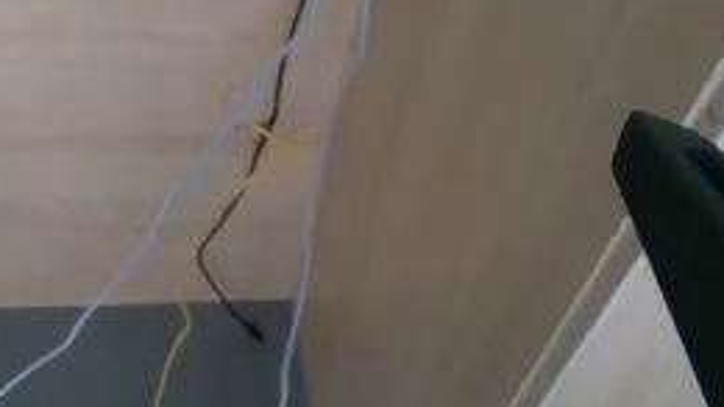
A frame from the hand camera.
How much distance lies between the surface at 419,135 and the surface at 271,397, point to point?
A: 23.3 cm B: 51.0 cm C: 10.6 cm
B

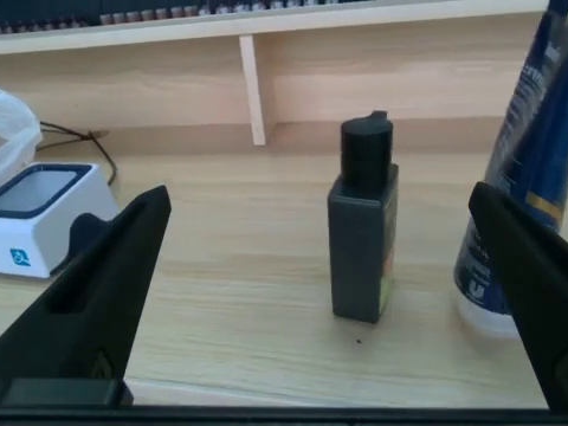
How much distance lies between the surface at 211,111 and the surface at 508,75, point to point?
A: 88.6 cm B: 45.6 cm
B

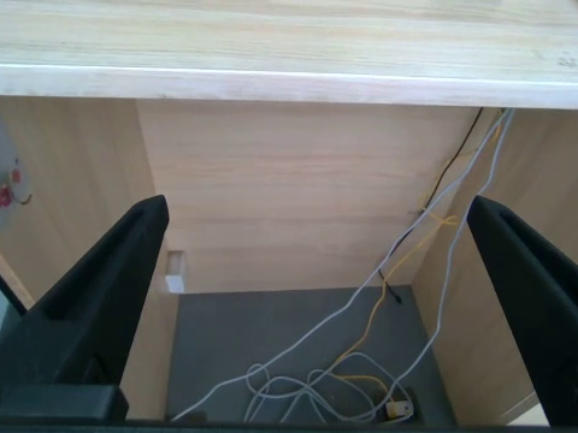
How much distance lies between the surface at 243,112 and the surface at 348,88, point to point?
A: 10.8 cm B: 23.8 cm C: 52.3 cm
C

